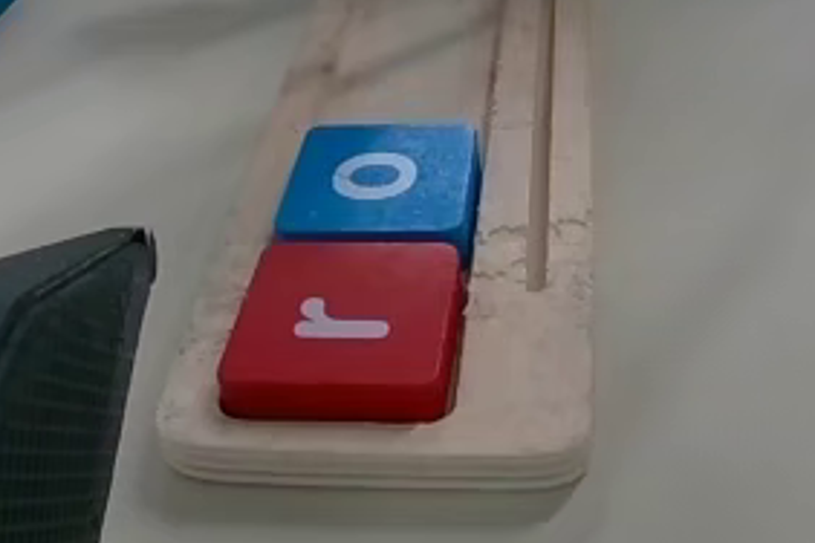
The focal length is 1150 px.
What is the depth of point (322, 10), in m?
0.25
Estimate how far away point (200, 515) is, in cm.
14.9
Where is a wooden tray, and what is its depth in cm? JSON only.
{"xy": [452, 18], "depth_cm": 24.1}
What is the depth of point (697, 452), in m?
0.15
